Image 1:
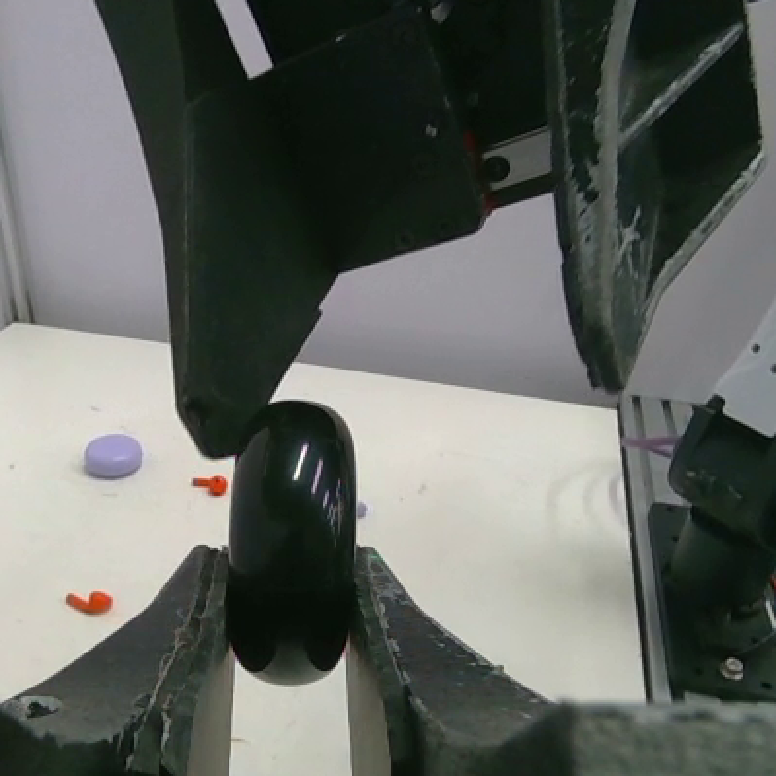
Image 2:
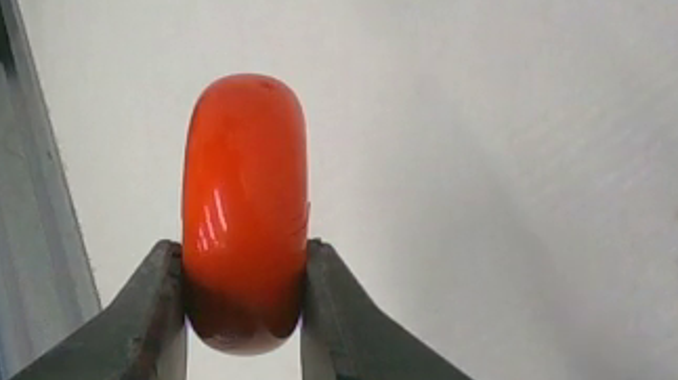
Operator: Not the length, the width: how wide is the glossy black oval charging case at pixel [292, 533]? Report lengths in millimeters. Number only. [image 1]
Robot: 20
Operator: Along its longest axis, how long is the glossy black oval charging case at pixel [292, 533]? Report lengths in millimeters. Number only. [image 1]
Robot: 47
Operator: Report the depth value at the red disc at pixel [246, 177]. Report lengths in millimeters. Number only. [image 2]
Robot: 126
